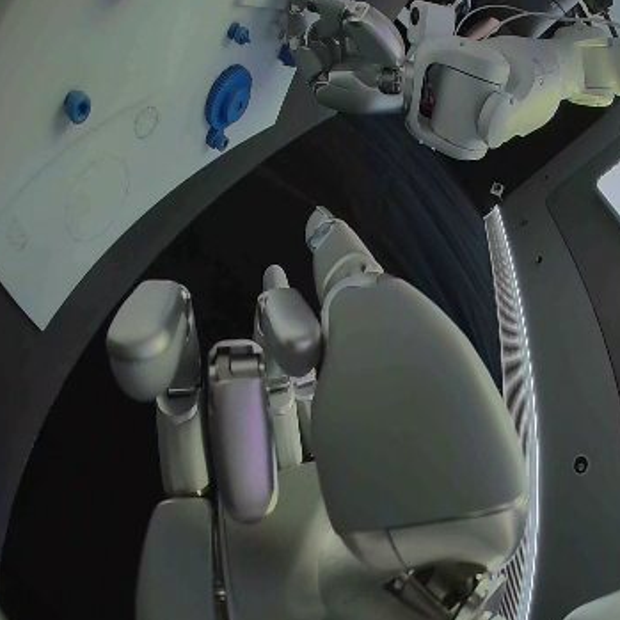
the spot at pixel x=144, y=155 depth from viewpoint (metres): 0.167
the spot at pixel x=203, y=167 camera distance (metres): 0.282
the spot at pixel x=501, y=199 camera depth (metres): 2.289
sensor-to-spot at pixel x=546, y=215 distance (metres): 1.506
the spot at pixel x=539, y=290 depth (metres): 1.306
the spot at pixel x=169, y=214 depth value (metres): 0.269
